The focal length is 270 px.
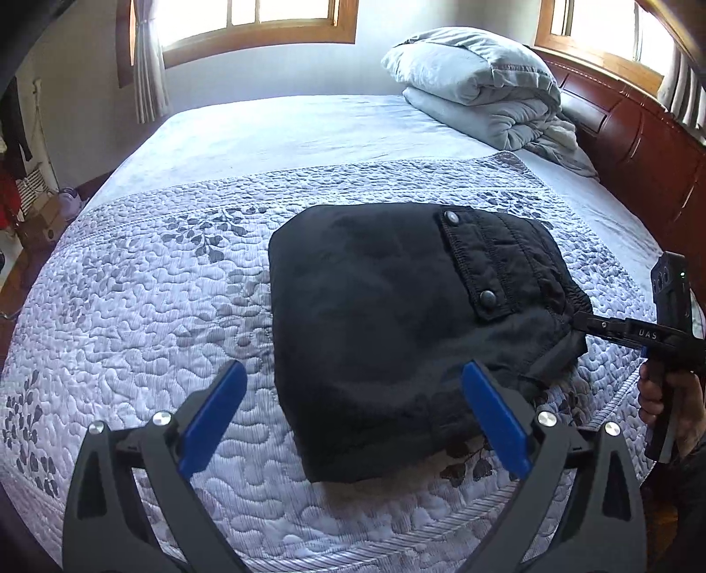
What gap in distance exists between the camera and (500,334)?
195 mm

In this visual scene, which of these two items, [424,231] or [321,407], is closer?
[321,407]

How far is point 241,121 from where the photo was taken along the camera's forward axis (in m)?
0.787

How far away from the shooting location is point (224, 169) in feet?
1.783

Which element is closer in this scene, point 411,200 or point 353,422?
point 353,422

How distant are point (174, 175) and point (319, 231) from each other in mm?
564

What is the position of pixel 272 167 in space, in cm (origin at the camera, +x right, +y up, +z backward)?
(-18.8, 27.9, -55.3)

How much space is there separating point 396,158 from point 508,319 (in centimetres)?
54.1

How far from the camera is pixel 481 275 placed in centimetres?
22.4

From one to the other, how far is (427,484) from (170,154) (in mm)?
960

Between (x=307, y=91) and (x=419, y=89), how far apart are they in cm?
94.2

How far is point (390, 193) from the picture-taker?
0.480 m

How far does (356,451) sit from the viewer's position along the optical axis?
136 millimetres

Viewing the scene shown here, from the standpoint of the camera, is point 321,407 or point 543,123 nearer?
point 321,407

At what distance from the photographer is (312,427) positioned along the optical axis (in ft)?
0.488

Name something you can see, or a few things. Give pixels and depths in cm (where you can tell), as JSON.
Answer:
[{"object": "dark wooden headboard", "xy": [636, 146]}, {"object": "grey folded duvet", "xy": [477, 84], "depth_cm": 65.7}, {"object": "quilted grey-white bedspread", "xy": [146, 309], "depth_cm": 25.9}, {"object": "folded black fabric pants", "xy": [397, 318], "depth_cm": 19.5}]

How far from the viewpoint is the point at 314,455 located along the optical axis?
143 mm

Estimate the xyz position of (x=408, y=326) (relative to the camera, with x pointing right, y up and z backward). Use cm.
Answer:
(3.9, -2.7, -19.3)
